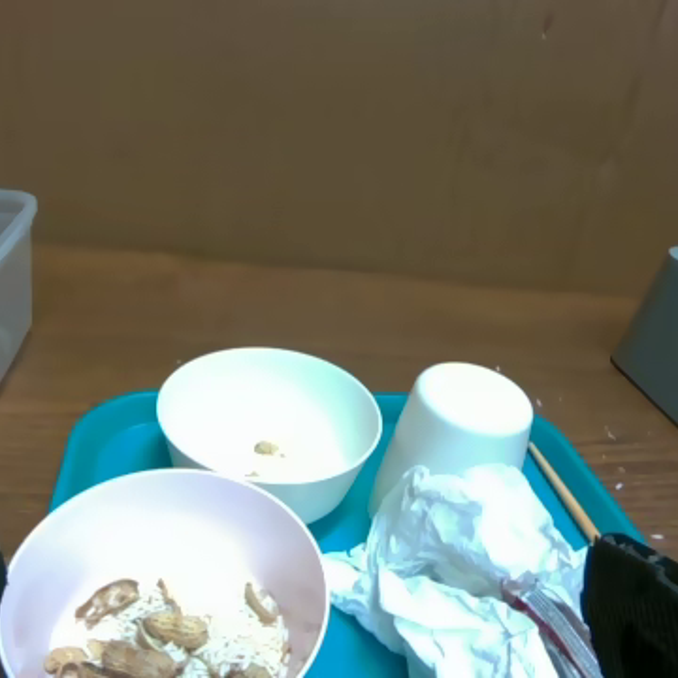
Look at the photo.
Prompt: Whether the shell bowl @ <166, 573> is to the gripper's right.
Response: Nope

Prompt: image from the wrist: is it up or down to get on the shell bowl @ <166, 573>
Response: down

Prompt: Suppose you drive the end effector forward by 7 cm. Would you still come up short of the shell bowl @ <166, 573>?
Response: Yep

